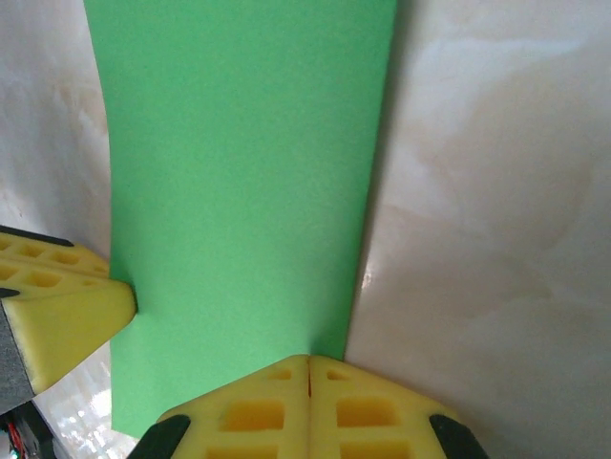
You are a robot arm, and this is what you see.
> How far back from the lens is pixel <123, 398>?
0.174 metres
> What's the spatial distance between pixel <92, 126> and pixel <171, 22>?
0.063 metres
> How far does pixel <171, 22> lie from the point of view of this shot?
0.095 metres
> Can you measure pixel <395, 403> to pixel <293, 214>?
0.044 metres
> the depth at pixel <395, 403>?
0.068 metres
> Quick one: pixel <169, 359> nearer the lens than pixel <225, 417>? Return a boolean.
false
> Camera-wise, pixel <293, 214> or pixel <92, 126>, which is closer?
pixel <293, 214>
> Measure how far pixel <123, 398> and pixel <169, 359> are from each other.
0.056 metres
